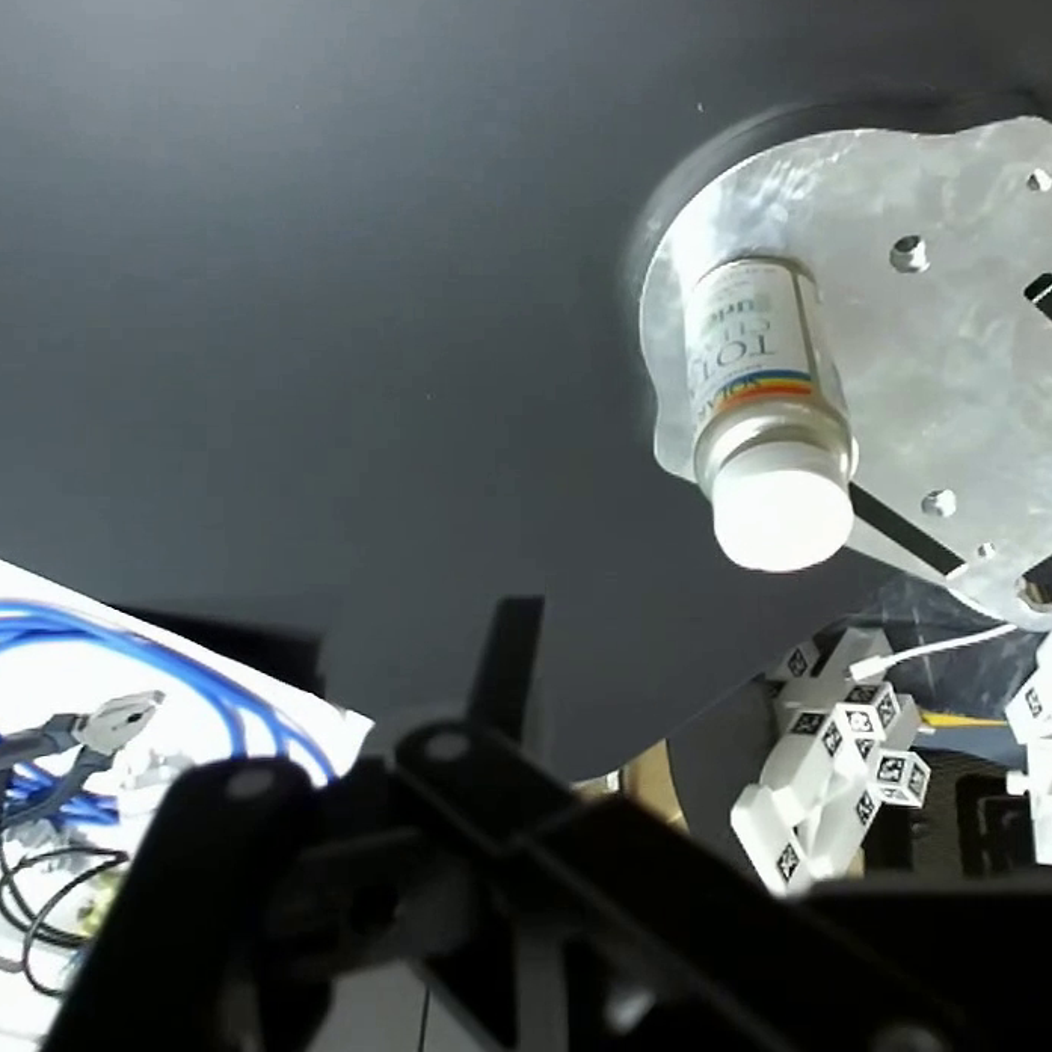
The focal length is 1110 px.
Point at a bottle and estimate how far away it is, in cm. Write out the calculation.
Location: (765, 390)
Opposite edges: (693, 420), (843, 409)
Span in pixels = sqrt((843 - 693)^2 + (420 - 409)^2) = 150 px
Actual span ≈ 4.5 cm
Distance from the camera = focal length * actual span / span in pixels = 1110 * 4.5 / 150 = 33.3 cm
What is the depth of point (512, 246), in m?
0.401
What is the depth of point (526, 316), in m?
0.422
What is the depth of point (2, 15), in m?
0.345
